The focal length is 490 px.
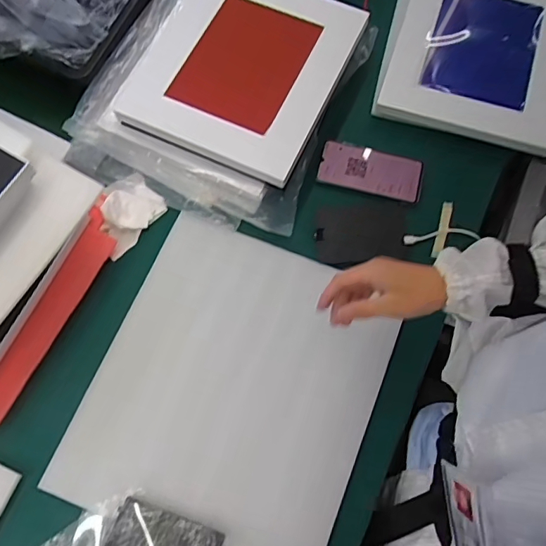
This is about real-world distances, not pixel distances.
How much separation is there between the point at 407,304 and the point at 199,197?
32.6 centimetres

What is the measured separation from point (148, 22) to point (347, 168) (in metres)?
0.35

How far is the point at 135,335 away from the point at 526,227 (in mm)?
913

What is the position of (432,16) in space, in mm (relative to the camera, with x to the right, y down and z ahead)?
(270, -435, 829)

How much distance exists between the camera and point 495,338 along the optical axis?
23.65 inches

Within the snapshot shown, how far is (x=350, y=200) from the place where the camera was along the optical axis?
67.4 cm

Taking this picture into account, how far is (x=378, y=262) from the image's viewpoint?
0.50 meters

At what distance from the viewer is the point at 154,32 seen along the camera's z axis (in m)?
0.71

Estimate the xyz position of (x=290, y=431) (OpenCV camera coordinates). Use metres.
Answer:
(0.029, 0.269, 0.830)

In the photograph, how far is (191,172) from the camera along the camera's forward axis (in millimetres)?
655

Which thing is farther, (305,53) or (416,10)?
(416,10)

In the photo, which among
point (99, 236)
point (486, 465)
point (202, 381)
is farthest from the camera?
point (202, 381)

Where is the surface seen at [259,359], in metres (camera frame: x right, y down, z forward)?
(-0.022, 0.145, 0.818)

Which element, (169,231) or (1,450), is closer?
(1,450)

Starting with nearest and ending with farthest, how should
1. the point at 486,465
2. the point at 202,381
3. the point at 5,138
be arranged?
1. the point at 486,465
2. the point at 5,138
3. the point at 202,381

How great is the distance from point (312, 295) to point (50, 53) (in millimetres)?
500

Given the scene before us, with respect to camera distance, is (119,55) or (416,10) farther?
(416,10)

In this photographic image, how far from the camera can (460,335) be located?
607 millimetres

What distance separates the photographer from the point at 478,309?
47.0 cm

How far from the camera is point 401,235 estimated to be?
0.66 meters

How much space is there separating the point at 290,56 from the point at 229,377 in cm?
52.2

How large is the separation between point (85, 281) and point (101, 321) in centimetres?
5.9

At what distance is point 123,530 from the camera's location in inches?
20.96
